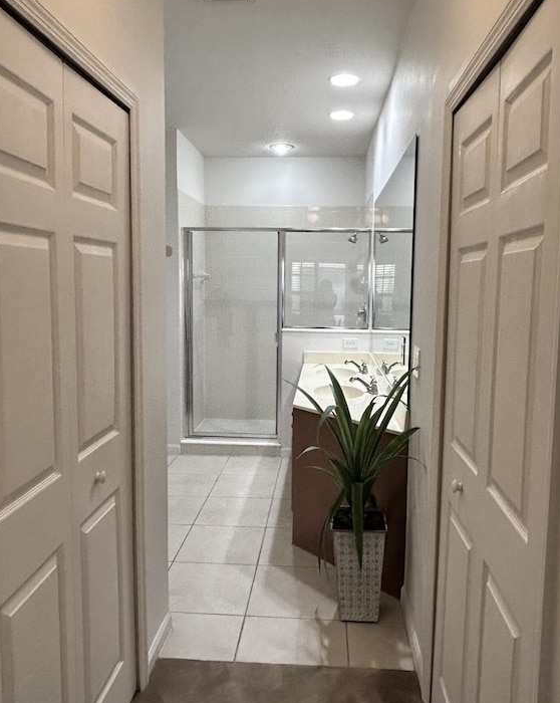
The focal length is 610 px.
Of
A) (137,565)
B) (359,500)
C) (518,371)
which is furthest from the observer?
(359,500)

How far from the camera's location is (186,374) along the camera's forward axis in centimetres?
519

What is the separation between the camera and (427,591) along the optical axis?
6.82 ft

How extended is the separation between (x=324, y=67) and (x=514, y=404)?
8.58 feet

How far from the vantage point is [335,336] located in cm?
504

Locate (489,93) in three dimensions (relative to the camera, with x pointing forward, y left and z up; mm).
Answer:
(1528, -521, 641)

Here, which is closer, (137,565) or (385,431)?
(137,565)

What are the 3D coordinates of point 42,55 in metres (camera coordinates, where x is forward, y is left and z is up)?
(1.38, 0.53, 0.66)

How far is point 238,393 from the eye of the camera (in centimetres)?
534

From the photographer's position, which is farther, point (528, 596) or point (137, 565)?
point (137, 565)

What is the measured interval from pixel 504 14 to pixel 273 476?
3.67 m

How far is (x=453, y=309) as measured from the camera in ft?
6.15

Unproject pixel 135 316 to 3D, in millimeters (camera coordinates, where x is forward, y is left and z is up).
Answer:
(2003, 470, 113)

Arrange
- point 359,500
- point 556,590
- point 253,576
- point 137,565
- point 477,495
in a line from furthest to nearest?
point 253,576
point 359,500
point 137,565
point 477,495
point 556,590

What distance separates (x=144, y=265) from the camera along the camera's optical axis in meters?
2.08

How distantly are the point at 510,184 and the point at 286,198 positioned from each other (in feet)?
14.7

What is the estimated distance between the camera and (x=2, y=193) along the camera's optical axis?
1212 mm

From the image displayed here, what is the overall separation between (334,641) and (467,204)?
177 centimetres

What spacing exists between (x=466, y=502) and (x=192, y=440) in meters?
3.77

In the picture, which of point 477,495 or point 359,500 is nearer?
point 477,495

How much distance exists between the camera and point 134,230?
6.51 feet

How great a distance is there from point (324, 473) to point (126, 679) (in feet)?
4.64

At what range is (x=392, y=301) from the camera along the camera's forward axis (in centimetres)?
344
